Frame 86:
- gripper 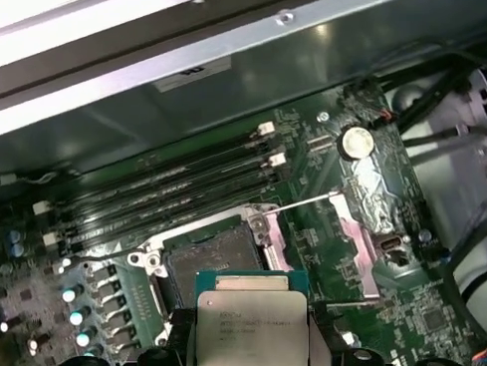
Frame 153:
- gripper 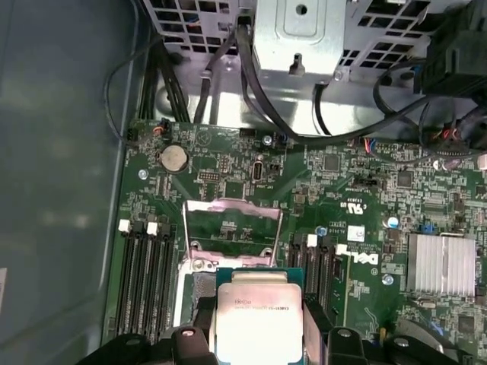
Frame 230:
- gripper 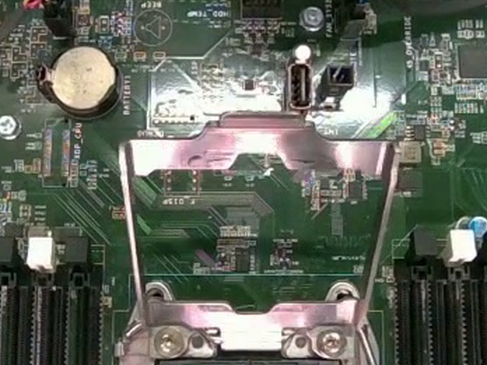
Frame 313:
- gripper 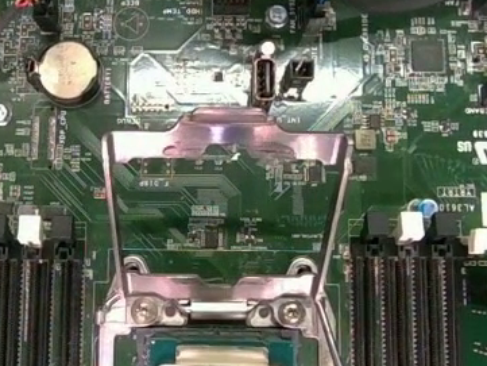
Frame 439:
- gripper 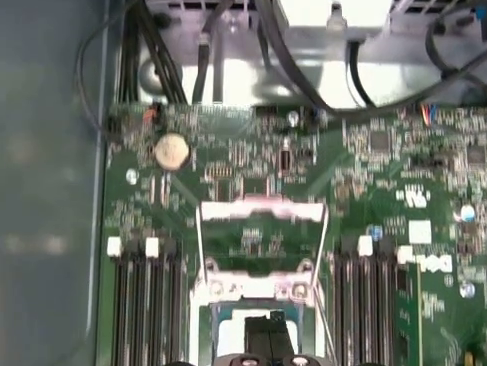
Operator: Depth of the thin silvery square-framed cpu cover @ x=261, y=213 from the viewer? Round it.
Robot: I'd say 23 cm.
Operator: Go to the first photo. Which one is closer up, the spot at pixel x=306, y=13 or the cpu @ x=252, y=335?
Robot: The spot at pixel x=306, y=13, by the look of it.
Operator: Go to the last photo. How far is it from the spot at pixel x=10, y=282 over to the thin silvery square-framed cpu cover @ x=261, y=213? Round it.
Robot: Approximately 13 cm.
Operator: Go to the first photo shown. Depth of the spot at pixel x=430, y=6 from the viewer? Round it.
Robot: Roughly 17 cm.
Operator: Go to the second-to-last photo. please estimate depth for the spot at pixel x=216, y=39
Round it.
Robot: Roughly 19 cm from the viewpoint.
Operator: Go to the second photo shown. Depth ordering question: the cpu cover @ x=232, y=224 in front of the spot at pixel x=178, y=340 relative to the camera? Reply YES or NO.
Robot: NO
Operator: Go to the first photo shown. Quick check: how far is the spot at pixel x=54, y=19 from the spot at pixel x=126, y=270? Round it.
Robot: Around 19 cm.
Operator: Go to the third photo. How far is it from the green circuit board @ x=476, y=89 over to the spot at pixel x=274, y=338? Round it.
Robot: Around 10 cm, point to point.
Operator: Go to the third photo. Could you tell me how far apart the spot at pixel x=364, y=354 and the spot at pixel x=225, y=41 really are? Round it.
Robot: My estimate is 10 cm.
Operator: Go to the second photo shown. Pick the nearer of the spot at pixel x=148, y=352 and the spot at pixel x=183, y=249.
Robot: It looks like the spot at pixel x=148, y=352 is nearer.
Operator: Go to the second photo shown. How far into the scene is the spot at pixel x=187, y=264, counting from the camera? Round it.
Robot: 23 cm.
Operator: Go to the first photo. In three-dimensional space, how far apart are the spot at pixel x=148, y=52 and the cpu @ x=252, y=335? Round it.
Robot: approx 11 cm
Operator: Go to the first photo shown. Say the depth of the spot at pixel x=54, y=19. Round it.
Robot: Roughly 28 cm from the viewpoint.
